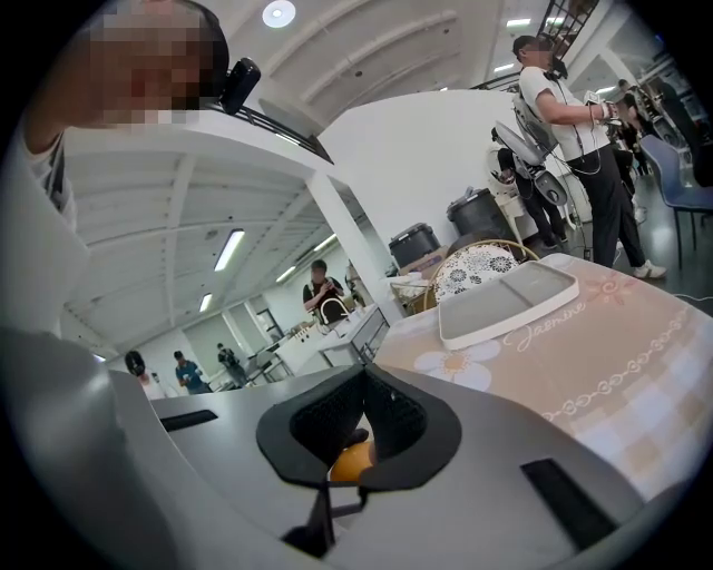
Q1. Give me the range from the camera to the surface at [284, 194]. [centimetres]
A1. 232.4 centimetres

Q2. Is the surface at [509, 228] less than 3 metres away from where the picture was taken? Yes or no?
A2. Yes

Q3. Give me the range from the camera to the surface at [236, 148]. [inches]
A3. 38.3 inches

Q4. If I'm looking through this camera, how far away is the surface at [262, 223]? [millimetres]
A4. 2574 millimetres

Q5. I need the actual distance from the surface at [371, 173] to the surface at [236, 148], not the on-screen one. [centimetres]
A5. 203.2 centimetres

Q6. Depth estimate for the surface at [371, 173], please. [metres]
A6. 2.460 metres

